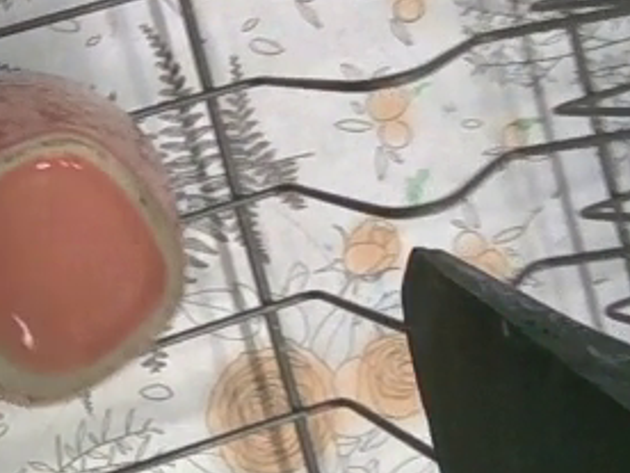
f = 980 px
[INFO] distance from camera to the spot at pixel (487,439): 12.2 cm
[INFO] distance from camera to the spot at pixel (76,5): 26.7 cm
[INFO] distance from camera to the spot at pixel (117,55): 27.3 cm
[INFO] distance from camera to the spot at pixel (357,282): 30.5 cm
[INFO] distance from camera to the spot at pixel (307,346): 30.1 cm
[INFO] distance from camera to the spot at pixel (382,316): 30.8 cm
